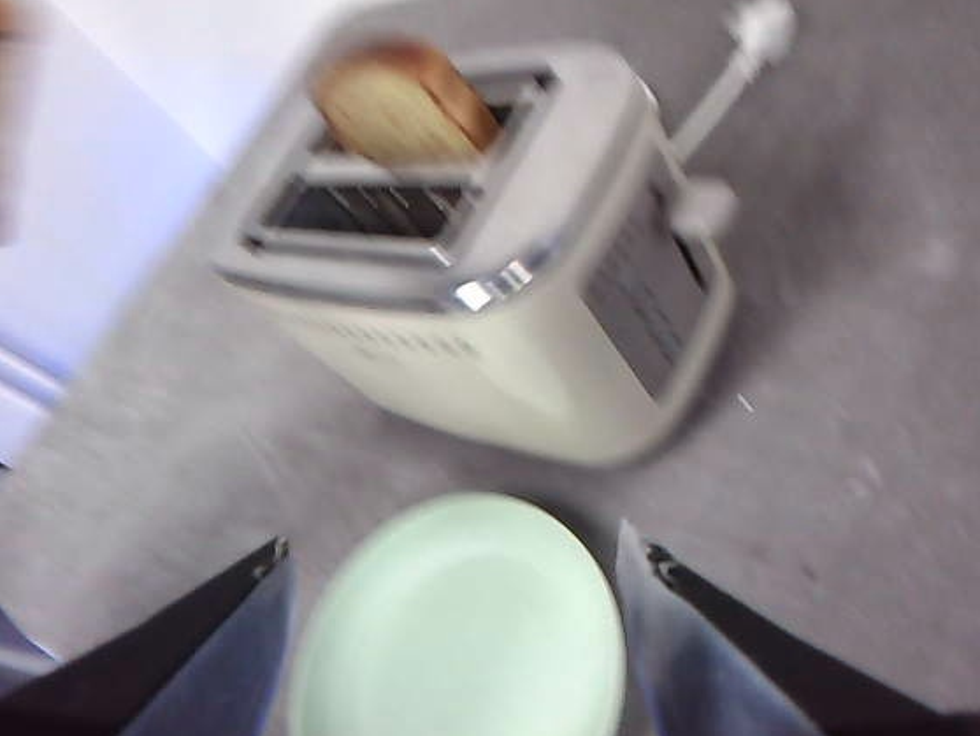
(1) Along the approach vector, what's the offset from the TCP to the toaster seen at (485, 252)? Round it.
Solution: About 22 cm along the axis.
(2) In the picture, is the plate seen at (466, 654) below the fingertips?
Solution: Yes.
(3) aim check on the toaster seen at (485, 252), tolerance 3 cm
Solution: Yes.
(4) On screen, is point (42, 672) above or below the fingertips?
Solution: In the frame, point (42, 672) is below the fingertips.
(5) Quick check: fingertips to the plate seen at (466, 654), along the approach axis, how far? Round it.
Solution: 23 cm or so.
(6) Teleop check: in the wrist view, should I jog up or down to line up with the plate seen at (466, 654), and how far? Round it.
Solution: Shift 21 cm down to line up.
